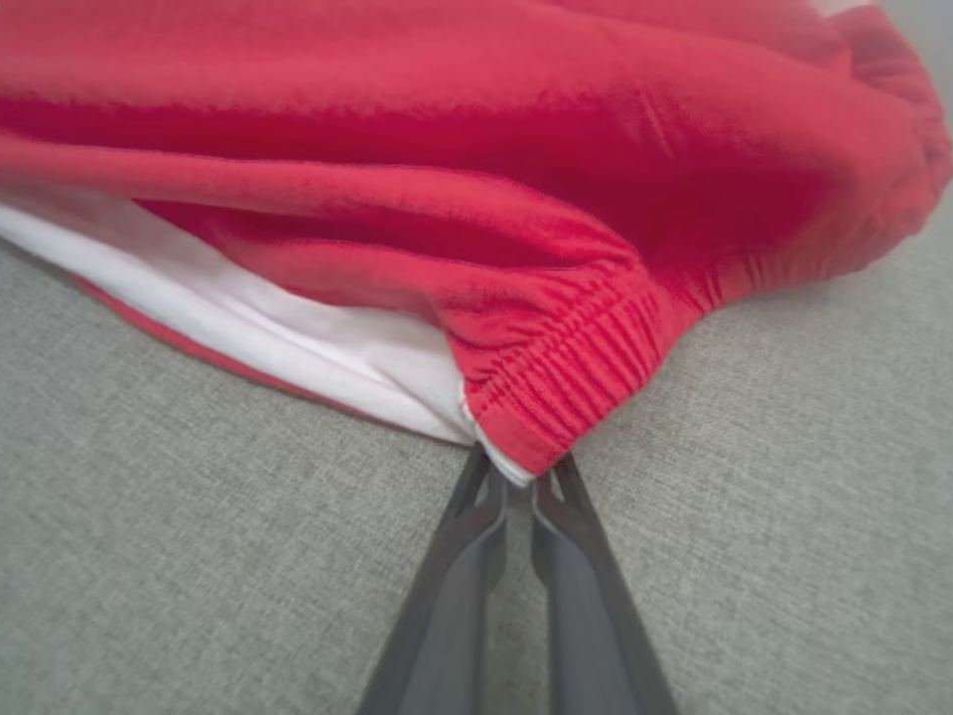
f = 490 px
[request] How far does the red elastic waistband extend at its longest? No need to be exact.
[reply] around 44mm
[request] The red elastic waistband — how wide is it in reality? No need to be exact.
[reply] around 19mm
[request] How much distance separates the camera from the red elastic waistband? No need to be exact.
[reply] around 89mm
